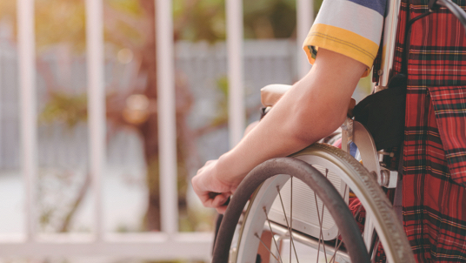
The estimated depth of the padded armrest cushion from the camera is 50 inches.
Ranking pixel x=228, y=184 and the yellow sleeve cuff by depth, the farther comes out as pixel x=228, y=184.
The padded armrest cushion at x=272, y=93 and pixel x=228, y=184 are 10 inches apart.
Seen from the camera, pixel x=325, y=41 lies at a depth of 38 inches.
In this image, the depth of pixel x=366, y=185 is roughly 34 inches.
The distance between the camera and pixel x=418, y=118 comes out to 39 inches.
